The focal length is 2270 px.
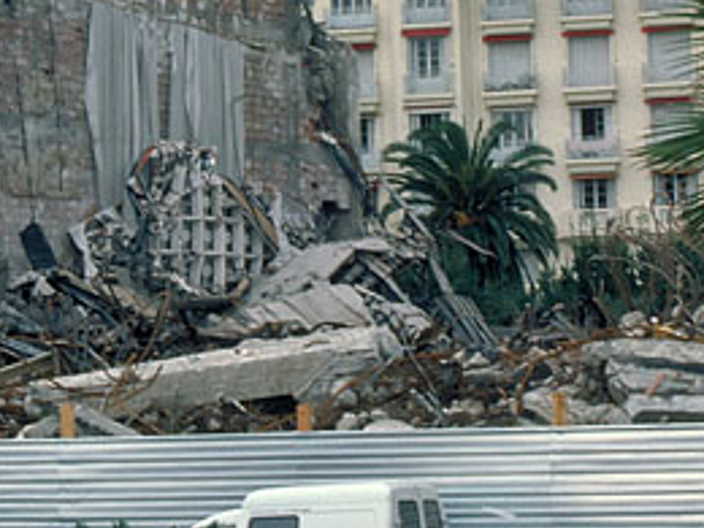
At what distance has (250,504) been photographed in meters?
20.5

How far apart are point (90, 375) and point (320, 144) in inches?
753

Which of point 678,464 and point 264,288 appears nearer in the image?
point 678,464

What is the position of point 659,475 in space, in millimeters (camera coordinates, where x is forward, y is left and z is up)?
(23034, -3018, -2073)

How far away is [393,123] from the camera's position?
71524mm

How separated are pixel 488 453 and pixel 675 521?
1.97 metres

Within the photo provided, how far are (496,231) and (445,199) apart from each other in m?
1.56

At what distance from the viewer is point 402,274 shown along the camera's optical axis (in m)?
42.8

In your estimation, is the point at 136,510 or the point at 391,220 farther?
the point at 391,220

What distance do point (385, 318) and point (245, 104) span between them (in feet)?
35.2

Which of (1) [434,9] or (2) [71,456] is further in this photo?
(1) [434,9]

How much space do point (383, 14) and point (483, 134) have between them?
8.50 m

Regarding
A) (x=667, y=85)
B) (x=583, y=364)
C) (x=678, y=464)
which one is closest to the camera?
(x=678, y=464)

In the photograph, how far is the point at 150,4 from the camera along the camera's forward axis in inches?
1698

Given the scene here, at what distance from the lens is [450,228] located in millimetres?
58561

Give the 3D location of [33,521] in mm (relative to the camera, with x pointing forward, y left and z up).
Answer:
(25056, 3498, -2834)

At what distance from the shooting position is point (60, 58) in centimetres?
4054

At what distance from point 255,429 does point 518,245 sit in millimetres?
32114

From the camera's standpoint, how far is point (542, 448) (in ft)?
76.8

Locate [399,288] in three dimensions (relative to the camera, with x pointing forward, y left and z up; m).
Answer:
(40.92, -0.84, -0.43)

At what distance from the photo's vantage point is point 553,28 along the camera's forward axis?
70.8 meters

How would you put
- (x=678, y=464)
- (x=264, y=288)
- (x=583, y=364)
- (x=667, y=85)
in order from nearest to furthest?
(x=678, y=464) < (x=583, y=364) < (x=264, y=288) < (x=667, y=85)

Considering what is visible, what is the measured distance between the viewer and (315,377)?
3048cm
